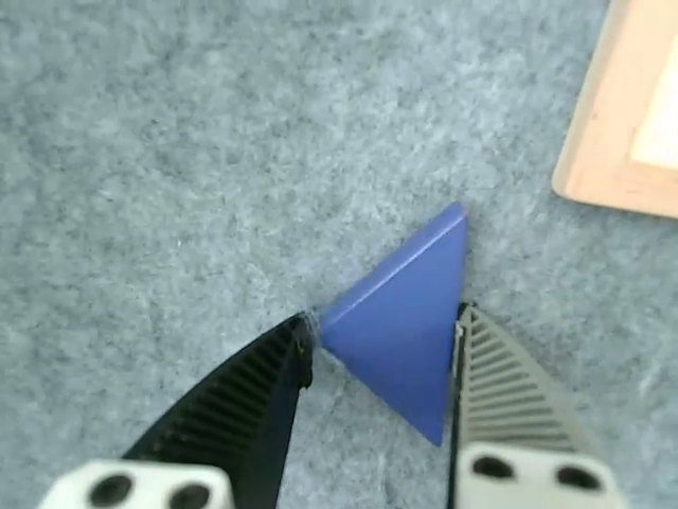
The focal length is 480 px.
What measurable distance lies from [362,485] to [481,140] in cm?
10.6

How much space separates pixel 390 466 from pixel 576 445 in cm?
7.4

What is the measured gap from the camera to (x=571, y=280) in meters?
0.12

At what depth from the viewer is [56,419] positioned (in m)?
0.14

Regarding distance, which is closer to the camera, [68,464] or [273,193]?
[273,193]

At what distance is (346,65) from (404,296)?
2.01 inches

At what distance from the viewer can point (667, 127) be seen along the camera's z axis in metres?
0.10

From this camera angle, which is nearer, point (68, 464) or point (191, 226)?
point (191, 226)

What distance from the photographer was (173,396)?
135 millimetres

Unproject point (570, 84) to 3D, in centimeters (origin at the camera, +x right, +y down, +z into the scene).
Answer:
(4.7, -3.5, 9.7)

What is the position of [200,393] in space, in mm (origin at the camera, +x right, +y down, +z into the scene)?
(-27, 27, 95)

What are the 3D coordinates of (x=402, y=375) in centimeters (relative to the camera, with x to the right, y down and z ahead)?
(1.6, 3.0, 11.7)

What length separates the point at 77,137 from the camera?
0.353 feet

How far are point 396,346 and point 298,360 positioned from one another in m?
0.02

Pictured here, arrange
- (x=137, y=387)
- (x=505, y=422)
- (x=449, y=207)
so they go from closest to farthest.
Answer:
1. (x=505, y=422)
2. (x=449, y=207)
3. (x=137, y=387)

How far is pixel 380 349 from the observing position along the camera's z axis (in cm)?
11.5

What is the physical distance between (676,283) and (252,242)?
101 millimetres

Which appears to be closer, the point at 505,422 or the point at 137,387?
the point at 505,422

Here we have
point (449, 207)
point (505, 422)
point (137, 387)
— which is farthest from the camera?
point (137, 387)

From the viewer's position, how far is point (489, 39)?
9.5cm

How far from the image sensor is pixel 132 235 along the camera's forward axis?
0.382 ft

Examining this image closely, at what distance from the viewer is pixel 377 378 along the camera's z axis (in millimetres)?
118
